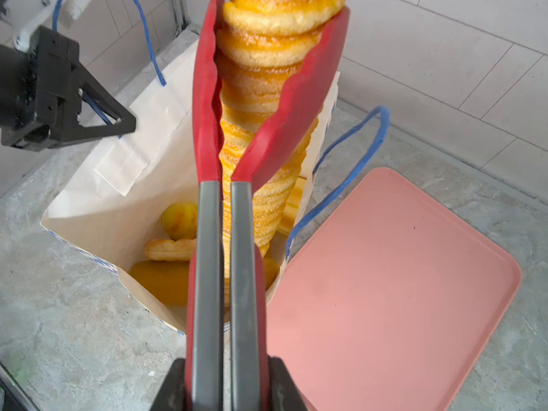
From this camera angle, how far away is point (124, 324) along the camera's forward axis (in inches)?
17.79

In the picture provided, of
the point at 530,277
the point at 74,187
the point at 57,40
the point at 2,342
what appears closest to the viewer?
the point at 57,40

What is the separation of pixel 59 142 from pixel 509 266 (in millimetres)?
636

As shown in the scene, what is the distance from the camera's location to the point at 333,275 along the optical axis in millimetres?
504

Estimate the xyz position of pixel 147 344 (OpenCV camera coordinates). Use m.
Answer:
(-0.195, 0.198, 0.445)

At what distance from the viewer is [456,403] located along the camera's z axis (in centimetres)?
46.0

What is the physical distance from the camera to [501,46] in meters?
0.471

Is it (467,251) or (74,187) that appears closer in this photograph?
(74,187)

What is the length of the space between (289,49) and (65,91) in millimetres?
187

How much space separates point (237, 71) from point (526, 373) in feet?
1.879

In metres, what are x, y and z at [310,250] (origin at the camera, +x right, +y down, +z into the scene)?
(0.056, 0.069, 0.516)

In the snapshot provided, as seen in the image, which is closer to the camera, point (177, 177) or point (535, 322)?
point (177, 177)

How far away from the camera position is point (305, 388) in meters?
0.441

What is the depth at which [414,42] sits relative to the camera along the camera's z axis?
0.521m

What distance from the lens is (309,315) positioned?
0.476m

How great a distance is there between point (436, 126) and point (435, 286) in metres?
0.276

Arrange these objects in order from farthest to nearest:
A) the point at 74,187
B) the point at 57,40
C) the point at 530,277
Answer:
the point at 530,277, the point at 74,187, the point at 57,40

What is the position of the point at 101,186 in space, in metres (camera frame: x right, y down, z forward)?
(-0.167, -0.017, 0.272)

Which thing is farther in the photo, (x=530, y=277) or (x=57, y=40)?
(x=530, y=277)

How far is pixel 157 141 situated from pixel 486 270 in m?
0.528

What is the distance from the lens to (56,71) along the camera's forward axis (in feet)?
0.662

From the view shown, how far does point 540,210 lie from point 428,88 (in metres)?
0.267

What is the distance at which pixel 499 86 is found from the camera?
511mm
